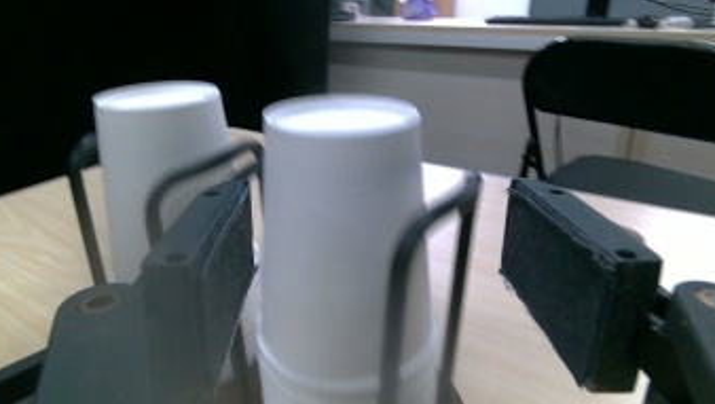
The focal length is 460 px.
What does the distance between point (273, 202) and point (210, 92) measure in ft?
0.258

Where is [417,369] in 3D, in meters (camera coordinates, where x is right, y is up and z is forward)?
(0.022, -0.062, 0.175)

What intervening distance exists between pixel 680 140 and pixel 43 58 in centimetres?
172.3

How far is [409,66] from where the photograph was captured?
166.2cm

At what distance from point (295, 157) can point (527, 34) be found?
57.54 inches

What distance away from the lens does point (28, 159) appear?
1.078 metres

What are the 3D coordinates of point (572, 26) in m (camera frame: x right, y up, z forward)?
(0.710, 0.583, 1.522)

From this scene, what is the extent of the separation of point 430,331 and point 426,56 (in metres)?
1.555

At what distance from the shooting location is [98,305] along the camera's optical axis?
6.1 centimetres

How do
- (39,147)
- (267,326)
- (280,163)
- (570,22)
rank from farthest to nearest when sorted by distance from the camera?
(570,22), (39,147), (267,326), (280,163)

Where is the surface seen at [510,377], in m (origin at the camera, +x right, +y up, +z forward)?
(0.082, -0.094, 0.253)

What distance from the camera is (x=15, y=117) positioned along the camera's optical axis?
1038mm

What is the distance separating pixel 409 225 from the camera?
0.442 feet

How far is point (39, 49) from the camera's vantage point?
1060 millimetres

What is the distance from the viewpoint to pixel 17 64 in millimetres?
1026

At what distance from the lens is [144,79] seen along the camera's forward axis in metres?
1.332

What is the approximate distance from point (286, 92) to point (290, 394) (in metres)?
1.439

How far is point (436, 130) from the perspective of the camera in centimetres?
169.7

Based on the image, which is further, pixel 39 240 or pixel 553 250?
pixel 39 240

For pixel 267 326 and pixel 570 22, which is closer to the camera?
pixel 267 326

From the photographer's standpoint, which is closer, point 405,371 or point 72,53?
point 405,371

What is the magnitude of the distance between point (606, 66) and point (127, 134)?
2.970 ft

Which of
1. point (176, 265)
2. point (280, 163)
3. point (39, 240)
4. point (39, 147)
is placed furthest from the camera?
point (39, 147)
